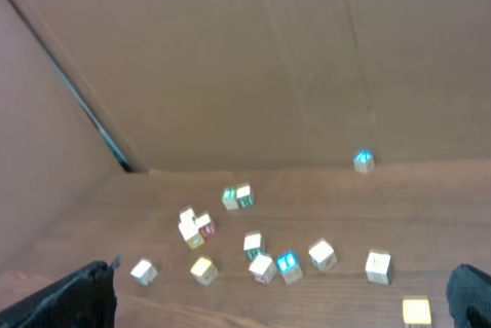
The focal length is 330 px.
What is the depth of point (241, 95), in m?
0.740
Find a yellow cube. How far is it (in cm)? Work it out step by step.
Position in the image: (417, 317)
Opposite edges: (403, 316), (430, 316)
Size in pixels = 430 - 403 = 27 px
Real size: about 3.2 cm
Distance from the camera = focal length * real size / size in pixels = 330 * 3.2 / 27 = 39.1 cm
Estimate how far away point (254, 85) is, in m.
0.710
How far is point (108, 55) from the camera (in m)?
0.840
